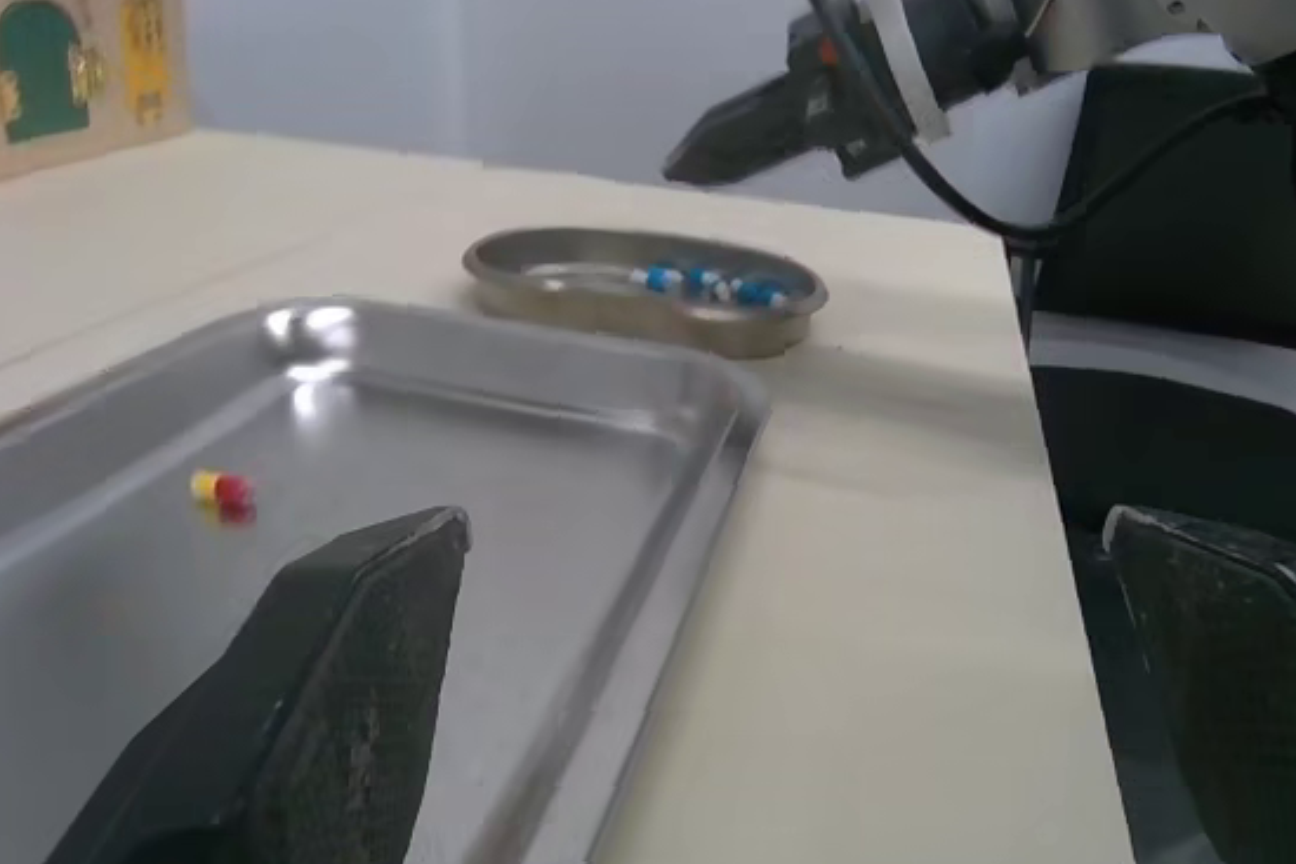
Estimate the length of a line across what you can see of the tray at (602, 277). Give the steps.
Actual size ~ 17.1 cm
Endpoints: (468, 253), (811, 316)
Size in the image = sqrt((811 - 468)**2 + (316 - 253)**2) = 349 px
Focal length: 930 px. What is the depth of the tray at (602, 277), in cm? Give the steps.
Distance from the camera = focal length * actual size / size in the image = 930 * 17.1 / 349 = 45.6 cm
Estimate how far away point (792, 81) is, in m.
0.350
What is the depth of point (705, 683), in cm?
23.0
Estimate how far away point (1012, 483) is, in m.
0.338
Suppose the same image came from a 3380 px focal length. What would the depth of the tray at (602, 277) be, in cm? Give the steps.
Distance from the camera = focal length * actual size / size in the image = 3380 * 17.1 / 349 = 165.6 cm
